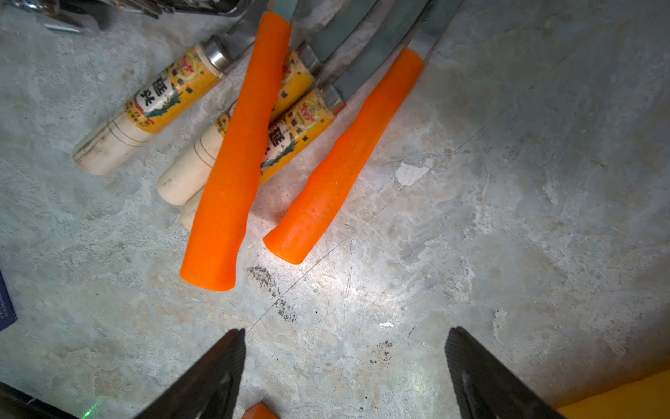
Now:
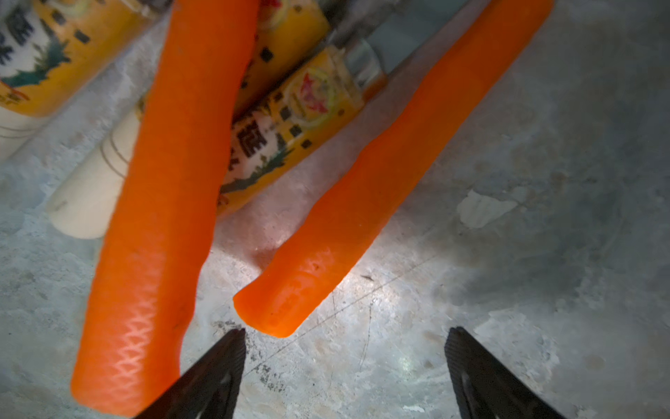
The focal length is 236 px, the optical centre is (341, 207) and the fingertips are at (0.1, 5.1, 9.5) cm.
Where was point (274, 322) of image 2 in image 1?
[289, 250]
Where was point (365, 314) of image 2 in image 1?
[347, 252]
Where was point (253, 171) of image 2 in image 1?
[277, 154]
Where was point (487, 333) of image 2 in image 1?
[426, 258]
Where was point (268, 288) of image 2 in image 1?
[285, 227]
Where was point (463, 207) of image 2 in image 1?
[399, 173]
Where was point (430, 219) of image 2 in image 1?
[381, 182]
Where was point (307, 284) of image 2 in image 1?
[309, 222]
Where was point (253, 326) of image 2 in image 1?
[276, 255]
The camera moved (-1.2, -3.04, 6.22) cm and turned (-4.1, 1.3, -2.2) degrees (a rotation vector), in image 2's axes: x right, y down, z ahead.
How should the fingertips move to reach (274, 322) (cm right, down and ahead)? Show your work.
Match in image 1: (289, 250)
Lens distortion: small
Corrected for the turn = (289, 250) rotated by (4.1, -1.3, 2.2) degrees = (283, 231)
Shift in y = 231 - 322 = -91 px
Pixels from centre = 231 - 207 = 24 px
Depth = (focal length * move down - pixels from centre * move ahead) / shift = (236 * (-3.04) - 24 * 6.22) / (-91) = (-717.44 - 149.28) / (-91) = -866.72 / (-91) = 9.5 cm
Right of the camera ≈ -2.7 cm
Down from the camera ≈ 4.4 cm
From the fingertips = (right, down, depth) - fingertips = (-2.7, 4.4, 9.5) - (0.1, 5.1, 9.5) = (-2.8, -0.7, 0.0) cm
Between the fingers? maybe
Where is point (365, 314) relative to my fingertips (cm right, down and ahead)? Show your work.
Match in image 1: (347, 252)
Lens distortion: small
Corrected for the turn = (347, 252) rotated by (4.1, -1.3, 2.2) degrees = (340, 235)
Shift in y = 235 - 314 = -79 px
Pixels from centre = 235 - 207 = 28 px
Depth = (focal length * move down - pixels from centre * move ahead) / shift = (236 * (-3.04) - 28 * 6.22) / (-79) = (-717.44 - 174.16) / (-79) = -891.6 / (-79) = 11.3 cm
Right of the camera ≈ 1.2 cm
Down from the camera ≈ 4.8 cm
From the fingertips = (right, down, depth) - fingertips = (1.2, 4.8, 11.3) - (0.1, 5.1, 9.5) = (1.1, -0.3, 1.8) cm
Between the fingers? no
